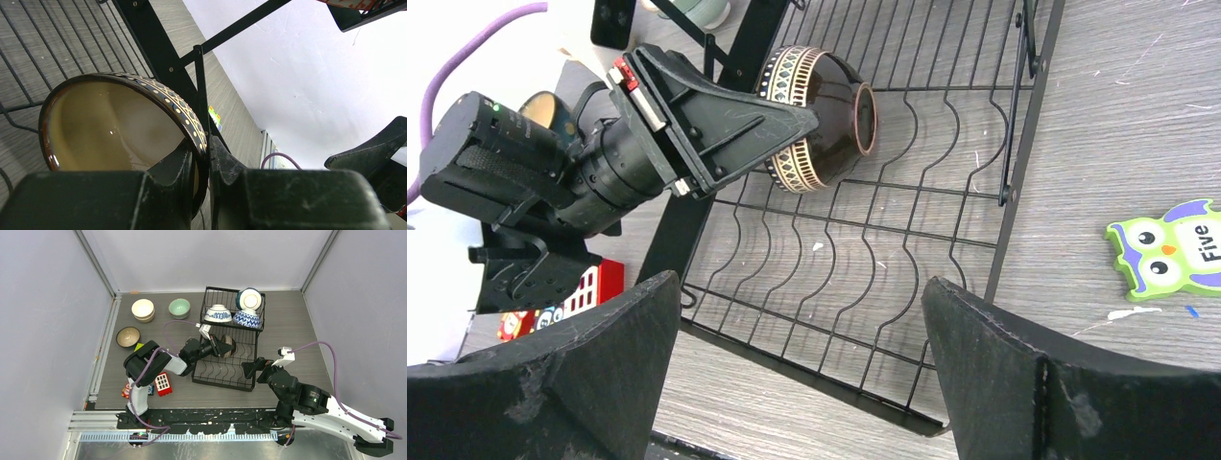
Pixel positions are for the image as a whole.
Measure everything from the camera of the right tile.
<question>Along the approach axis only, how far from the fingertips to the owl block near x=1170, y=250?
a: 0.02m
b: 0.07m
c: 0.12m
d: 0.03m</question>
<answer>b</answer>
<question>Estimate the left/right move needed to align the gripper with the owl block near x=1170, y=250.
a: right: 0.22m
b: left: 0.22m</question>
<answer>a</answer>
